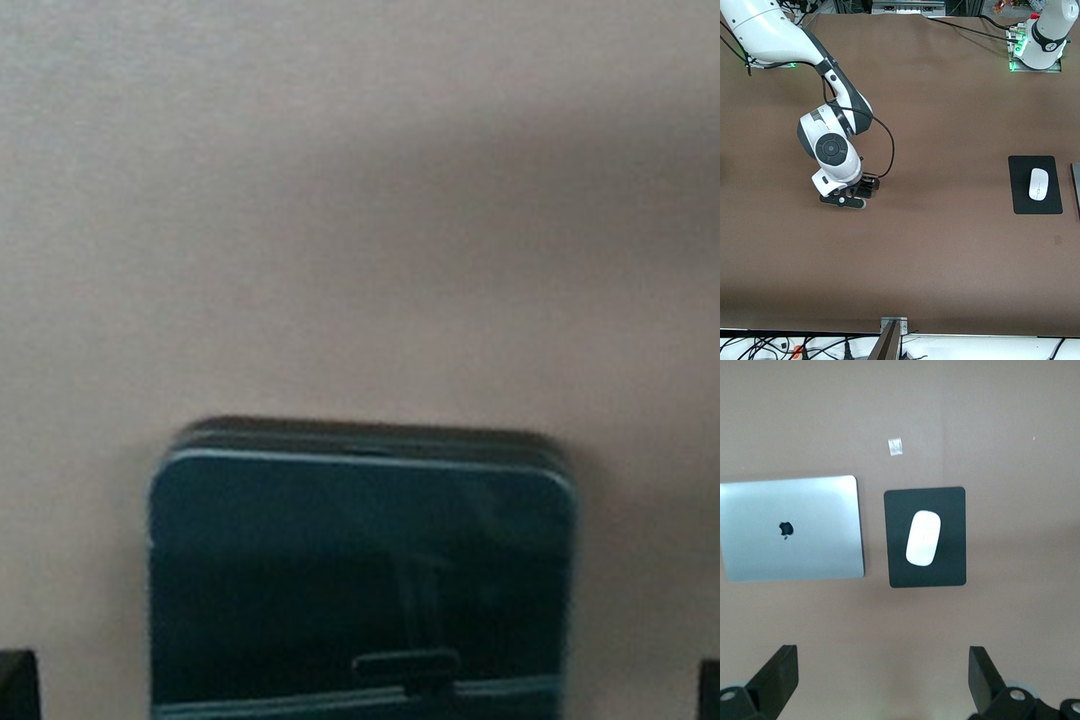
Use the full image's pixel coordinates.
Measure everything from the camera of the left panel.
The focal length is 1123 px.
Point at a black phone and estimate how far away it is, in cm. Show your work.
Pixel: (360, 695)
Edges: (147, 643), (563, 662)
Span in pixels = sqrt((563 - 147)^2 + (662 - 643)^2) = 416 px
True span ≈ 6.9 cm
Distance = focal length * true span / span in pixels = 1123 * 6.9 / 416 = 18.6 cm
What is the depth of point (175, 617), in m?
0.185
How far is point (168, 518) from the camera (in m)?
0.182
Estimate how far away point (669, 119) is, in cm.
18.4
